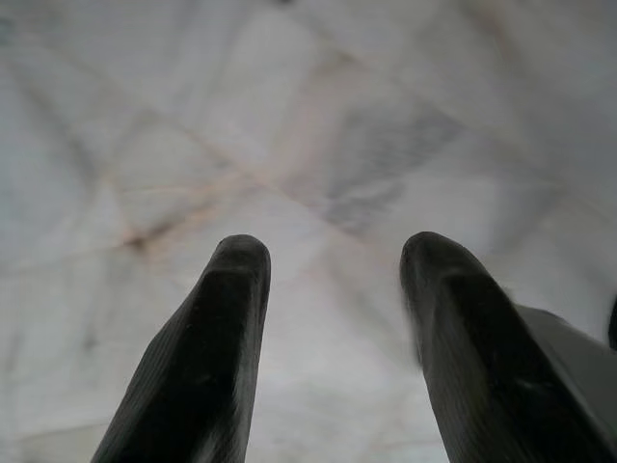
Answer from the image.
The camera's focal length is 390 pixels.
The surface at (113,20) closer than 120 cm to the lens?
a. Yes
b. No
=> a
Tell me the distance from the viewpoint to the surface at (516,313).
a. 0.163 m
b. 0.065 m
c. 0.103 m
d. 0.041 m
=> b
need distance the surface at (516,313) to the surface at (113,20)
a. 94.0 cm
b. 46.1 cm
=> a
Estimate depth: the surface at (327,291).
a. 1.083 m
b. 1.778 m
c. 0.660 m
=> c
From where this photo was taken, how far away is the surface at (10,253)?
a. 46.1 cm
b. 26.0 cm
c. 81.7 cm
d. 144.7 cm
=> c
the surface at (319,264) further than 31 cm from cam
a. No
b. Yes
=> b
